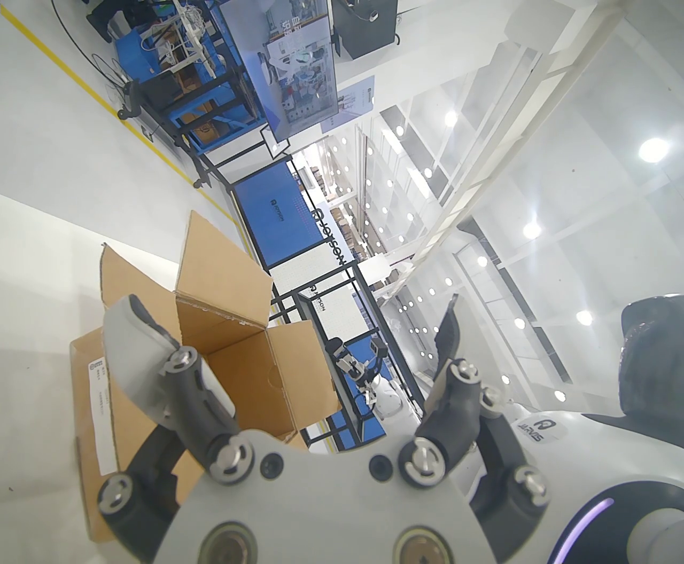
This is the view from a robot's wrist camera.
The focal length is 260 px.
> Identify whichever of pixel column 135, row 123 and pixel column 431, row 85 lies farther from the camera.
pixel column 431, row 85
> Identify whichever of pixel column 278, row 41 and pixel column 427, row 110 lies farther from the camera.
pixel column 427, row 110
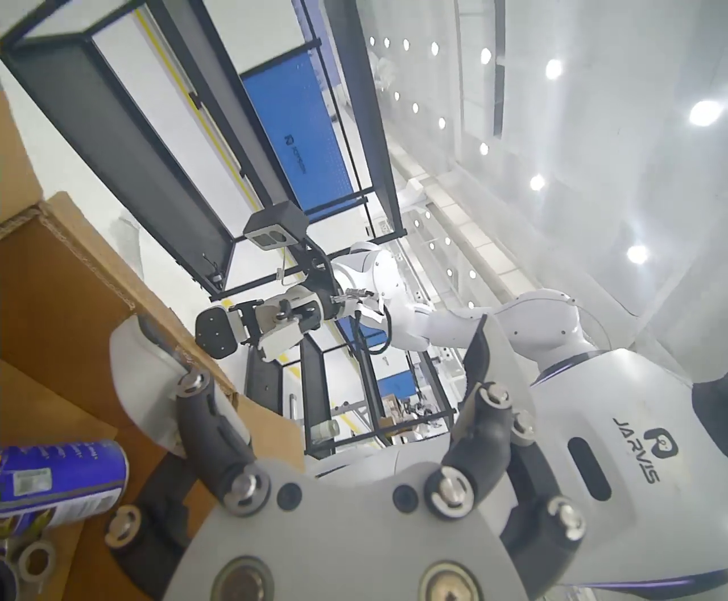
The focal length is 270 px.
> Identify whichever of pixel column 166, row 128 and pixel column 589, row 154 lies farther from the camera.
pixel column 589, row 154
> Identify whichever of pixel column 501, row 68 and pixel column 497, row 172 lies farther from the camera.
pixel column 497, row 172
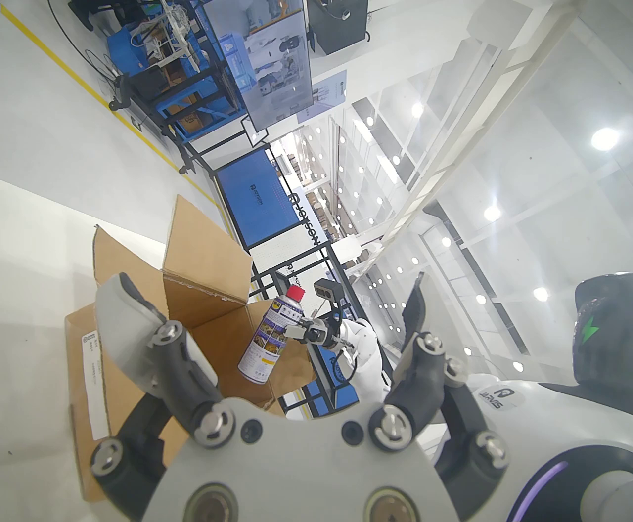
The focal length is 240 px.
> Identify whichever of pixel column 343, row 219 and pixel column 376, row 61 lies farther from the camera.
pixel column 343, row 219
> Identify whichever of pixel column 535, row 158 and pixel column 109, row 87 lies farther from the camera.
pixel column 535, row 158
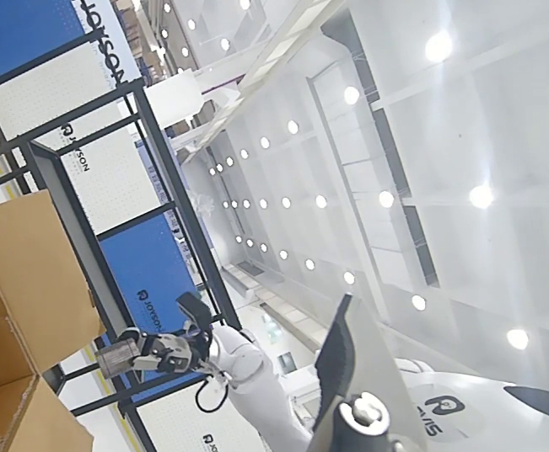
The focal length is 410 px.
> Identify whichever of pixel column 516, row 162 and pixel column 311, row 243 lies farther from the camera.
pixel column 311, row 243
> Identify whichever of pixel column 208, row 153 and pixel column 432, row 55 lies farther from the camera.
pixel column 208, row 153
